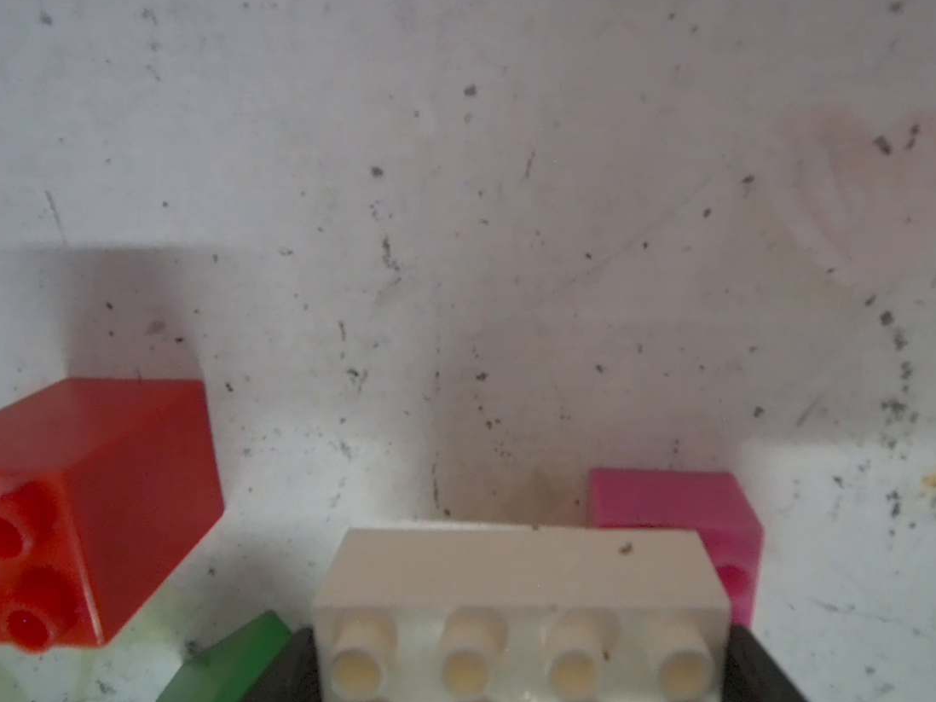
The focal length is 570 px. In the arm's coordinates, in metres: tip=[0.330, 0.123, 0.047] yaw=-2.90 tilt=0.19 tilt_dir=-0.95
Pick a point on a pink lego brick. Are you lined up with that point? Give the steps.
Pink lego brick: pixel (637, 499)
Spot straight below the gripper: (526, 651)
Error right in the image ≈ 0.020 m
Error up in the image ≈ 0.010 m
Image right, in the arm's axes = (cos(yaw), sin(yaw)) = (cos(-2.90), sin(-2.90)) = (-0.971, -0.239)
Image up, in the arm's axes = (-sin(yaw), cos(yaw)) = (0.239, -0.971)
Move = error right × image right + error up × image up = 0.020 × (-0.971, -0.239) + 0.010 × (0.239, -0.971) = (-0.017, -0.014) m
Goal = tip + move = (0.330, 0.123) + (-0.017, -0.014) = (0.313, 0.109) m
Distance to move = √((-0.017)² + (-0.014)²) = 0.022 m
Lined up (within 0.02 m)? 0.022 ≥ 0.02, so no
